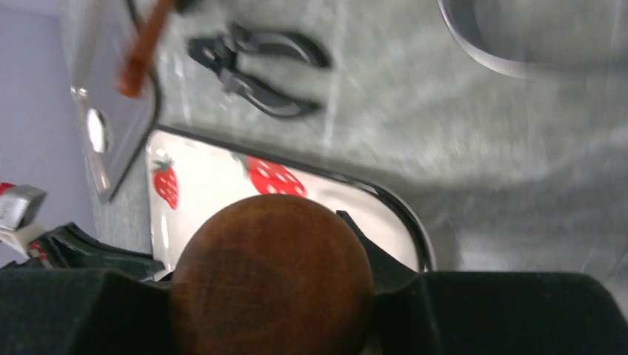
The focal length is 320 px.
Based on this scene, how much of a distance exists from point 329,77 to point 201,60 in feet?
0.485

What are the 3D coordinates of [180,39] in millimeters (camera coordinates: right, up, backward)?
(-142, 138, -324)

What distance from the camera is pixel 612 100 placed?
0.370 ft

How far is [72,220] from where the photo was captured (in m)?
0.676

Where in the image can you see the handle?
[270, 274]

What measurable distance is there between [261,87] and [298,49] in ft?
0.148

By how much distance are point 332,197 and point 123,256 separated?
0.325 meters

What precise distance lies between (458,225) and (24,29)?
90.7 centimetres

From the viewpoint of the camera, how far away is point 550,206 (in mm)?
129

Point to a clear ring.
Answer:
(511, 55)

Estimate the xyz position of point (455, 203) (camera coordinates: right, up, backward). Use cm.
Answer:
(6.6, -1.4, -15.6)

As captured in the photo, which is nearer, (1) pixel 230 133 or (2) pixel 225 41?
(2) pixel 225 41

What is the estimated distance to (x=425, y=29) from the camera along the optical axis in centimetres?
15.4

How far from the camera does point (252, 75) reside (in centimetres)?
24.9

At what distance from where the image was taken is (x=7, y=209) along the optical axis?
32.9cm

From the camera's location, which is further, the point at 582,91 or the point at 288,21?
the point at 288,21

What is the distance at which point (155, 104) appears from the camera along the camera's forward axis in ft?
1.230

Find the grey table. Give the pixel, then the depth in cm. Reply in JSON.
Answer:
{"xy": [444, 163], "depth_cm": 15.6}

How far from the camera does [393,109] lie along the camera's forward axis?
0.562 ft
